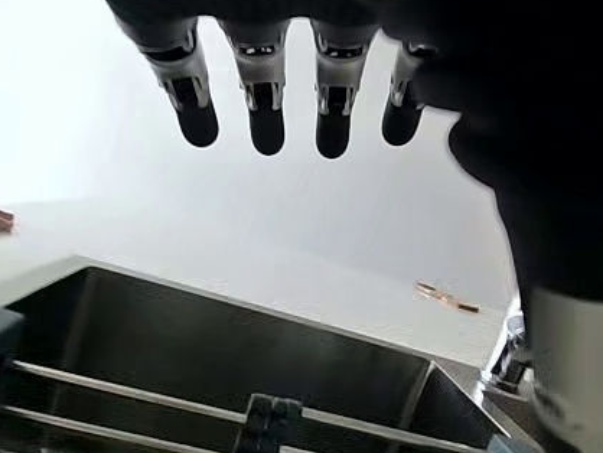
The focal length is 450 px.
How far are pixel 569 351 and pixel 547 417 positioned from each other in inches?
1.02

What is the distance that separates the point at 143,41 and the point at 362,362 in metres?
0.43

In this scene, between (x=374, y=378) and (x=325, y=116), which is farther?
(x=374, y=378)

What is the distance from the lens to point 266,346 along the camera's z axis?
47.3cm

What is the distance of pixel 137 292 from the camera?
0.46 metres

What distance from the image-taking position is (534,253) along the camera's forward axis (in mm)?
66

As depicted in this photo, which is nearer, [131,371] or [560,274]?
[560,274]

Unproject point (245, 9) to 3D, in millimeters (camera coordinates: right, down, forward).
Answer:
(-10, -40, 86)

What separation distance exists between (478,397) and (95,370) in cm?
37.5

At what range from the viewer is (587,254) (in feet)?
0.20

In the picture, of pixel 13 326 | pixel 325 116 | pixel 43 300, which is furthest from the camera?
pixel 43 300

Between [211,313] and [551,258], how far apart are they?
0.44m

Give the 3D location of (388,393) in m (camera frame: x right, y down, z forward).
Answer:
(0.097, 0.186, 0.482)

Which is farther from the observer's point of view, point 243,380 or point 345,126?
point 243,380

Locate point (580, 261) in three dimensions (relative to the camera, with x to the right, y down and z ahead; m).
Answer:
(0.040, 0.005, 0.061)

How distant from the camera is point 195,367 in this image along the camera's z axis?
0.46m

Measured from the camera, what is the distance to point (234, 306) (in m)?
0.47

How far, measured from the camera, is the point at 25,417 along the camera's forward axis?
30.2 centimetres

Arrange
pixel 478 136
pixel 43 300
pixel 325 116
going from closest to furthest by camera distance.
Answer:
pixel 478 136, pixel 325 116, pixel 43 300

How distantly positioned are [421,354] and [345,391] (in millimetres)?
98

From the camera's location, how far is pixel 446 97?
0.07m

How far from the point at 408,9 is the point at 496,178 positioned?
0.03m

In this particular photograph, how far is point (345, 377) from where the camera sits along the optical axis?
479 mm
